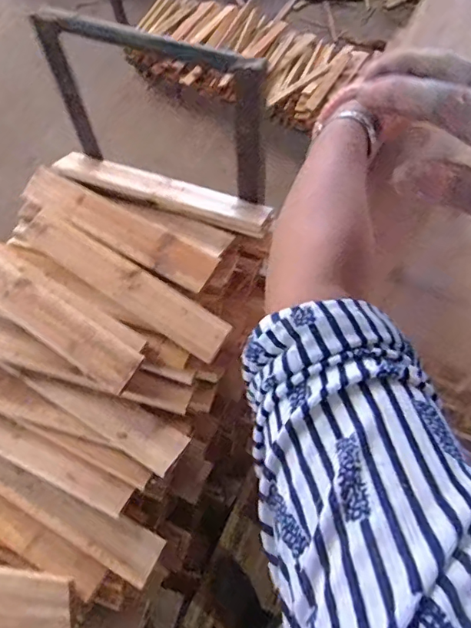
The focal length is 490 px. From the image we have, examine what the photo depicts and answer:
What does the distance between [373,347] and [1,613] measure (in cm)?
100.8

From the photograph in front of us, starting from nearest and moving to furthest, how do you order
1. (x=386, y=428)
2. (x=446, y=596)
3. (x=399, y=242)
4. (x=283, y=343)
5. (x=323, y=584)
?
(x=446, y=596)
(x=323, y=584)
(x=386, y=428)
(x=283, y=343)
(x=399, y=242)

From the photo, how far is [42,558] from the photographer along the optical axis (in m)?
0.946

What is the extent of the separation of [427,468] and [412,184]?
16.7 cm

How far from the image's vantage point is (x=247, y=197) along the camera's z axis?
3.558 ft

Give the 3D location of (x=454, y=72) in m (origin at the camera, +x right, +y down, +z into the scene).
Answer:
(0.131, -0.144, 0.281)

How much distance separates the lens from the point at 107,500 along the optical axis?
93.3 cm

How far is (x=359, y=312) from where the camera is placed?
253 millimetres

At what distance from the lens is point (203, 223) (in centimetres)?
106.0

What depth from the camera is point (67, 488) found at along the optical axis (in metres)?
0.950

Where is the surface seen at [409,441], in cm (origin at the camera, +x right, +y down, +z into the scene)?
(7.1, 5.1, 20.0)

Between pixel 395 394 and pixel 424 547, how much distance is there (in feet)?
0.226

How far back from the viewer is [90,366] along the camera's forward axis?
959 mm

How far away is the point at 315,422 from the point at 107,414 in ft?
2.710

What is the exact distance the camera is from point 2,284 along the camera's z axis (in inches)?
40.82

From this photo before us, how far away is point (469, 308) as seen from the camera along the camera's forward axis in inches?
15.88

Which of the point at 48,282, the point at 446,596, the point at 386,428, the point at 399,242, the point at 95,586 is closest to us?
the point at 446,596

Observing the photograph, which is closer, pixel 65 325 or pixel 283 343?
pixel 283 343

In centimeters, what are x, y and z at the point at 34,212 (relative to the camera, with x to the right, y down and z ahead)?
(-47.1, -23.9, 114.2)

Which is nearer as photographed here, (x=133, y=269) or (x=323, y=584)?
(x=323, y=584)

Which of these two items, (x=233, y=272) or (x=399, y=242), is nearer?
(x=399, y=242)

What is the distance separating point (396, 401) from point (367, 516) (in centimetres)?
5.4

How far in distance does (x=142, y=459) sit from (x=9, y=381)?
13.28 inches
